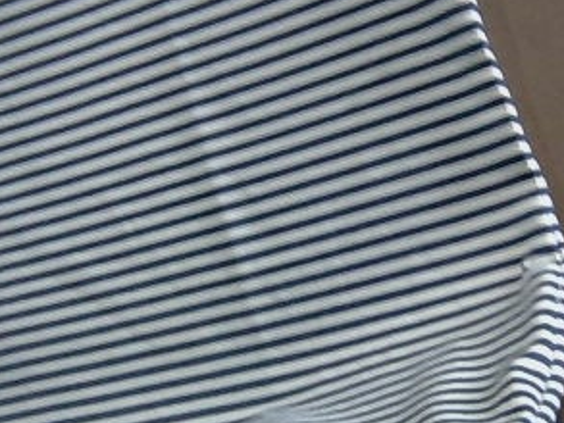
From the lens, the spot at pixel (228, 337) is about 33.6 cm away.
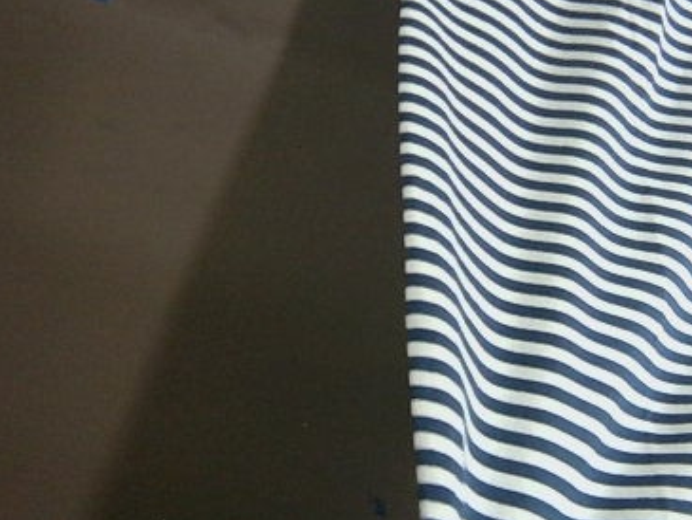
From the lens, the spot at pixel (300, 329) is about 30.2 cm away.
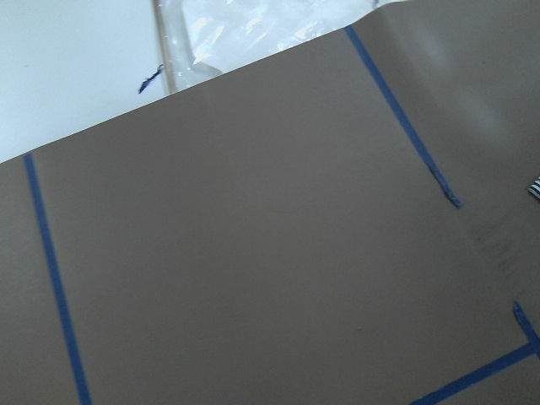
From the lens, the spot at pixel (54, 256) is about 40.6 cm away.
